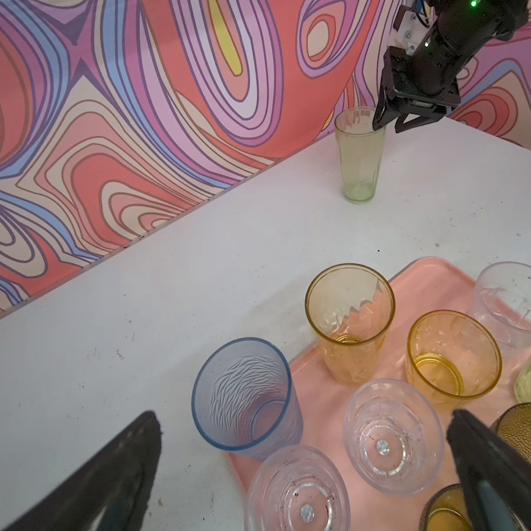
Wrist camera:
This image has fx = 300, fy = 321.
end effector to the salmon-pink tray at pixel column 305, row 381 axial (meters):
0.208
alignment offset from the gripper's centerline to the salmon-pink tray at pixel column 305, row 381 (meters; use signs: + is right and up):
0.003, -0.209
